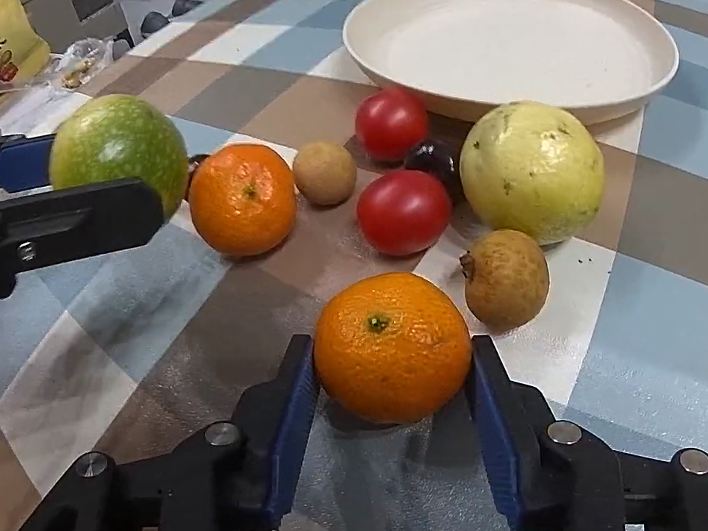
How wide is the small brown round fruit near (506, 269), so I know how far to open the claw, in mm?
approx. 29 mm
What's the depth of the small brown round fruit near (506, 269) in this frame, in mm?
approx. 145 mm
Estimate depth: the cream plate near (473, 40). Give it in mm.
approx. 308 mm
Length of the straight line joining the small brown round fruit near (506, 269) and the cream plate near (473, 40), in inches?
approx. 9.0 in
